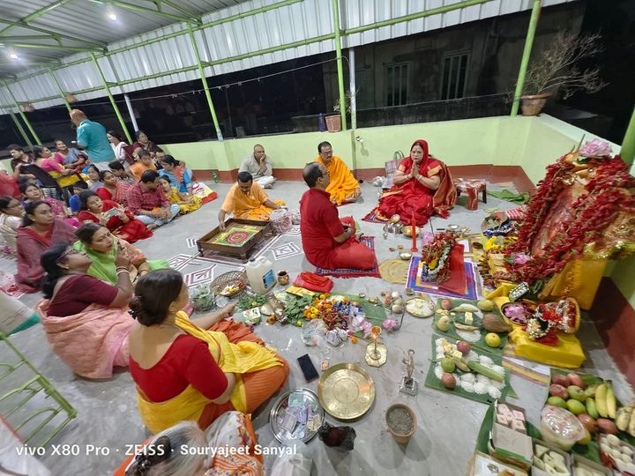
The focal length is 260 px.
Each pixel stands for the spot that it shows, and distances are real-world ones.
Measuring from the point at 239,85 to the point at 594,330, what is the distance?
9.36 metres

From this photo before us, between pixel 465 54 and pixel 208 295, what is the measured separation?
687cm

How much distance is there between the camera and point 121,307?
2.44 metres

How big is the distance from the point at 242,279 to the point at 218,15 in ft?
22.0

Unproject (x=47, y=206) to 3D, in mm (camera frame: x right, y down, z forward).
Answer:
(-3584, -415, 3428)

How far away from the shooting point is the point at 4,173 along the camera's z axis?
223 inches

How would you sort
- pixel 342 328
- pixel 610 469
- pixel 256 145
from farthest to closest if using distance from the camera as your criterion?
1. pixel 256 145
2. pixel 342 328
3. pixel 610 469

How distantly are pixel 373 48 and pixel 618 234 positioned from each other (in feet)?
20.8

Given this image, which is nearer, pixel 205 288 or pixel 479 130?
pixel 205 288

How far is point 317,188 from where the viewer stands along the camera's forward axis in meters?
3.00

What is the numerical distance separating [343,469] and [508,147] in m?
5.81

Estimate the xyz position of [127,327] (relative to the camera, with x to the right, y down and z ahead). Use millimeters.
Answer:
(-1754, 826, 2387)

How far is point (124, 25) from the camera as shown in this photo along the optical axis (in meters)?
6.41

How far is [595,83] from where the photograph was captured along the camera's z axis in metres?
4.46

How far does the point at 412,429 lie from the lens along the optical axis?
161 centimetres

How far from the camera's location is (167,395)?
1.41 meters

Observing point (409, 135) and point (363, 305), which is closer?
point (363, 305)

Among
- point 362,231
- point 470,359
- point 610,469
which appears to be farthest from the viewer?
point 362,231

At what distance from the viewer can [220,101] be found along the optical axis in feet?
28.1

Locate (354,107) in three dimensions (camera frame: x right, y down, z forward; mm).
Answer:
(837, -2974, 5910)

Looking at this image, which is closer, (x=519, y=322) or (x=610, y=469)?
(x=610, y=469)

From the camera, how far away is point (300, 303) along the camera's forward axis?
9.05ft

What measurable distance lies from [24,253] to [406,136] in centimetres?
680
